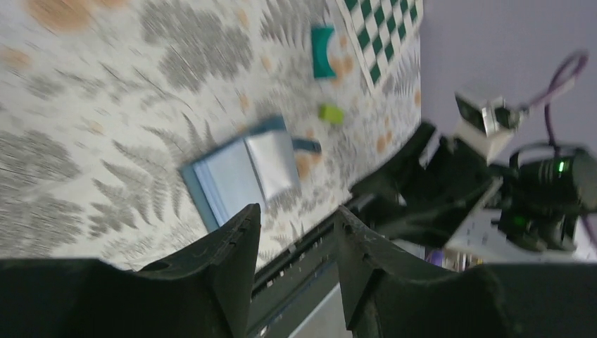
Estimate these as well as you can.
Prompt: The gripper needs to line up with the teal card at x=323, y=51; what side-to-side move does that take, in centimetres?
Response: The left/right gap between the gripper fingers and the teal card at x=323, y=51 measures 3.7 centimetres right.

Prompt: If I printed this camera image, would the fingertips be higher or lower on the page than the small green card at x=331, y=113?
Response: In the camera image, the fingertips appear lower than the small green card at x=331, y=113.

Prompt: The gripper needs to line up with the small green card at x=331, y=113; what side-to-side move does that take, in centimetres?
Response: The left/right gap between the gripper fingers and the small green card at x=331, y=113 measures 5.3 centimetres right.

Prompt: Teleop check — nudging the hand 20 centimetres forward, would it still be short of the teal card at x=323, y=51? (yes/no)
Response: yes

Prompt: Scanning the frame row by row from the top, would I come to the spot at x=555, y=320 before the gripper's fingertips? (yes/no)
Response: No.

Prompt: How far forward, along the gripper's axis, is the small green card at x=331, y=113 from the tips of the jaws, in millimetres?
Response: Measured along the approach axis, the fingertips are short of the small green card at x=331, y=113 by 302 millimetres.

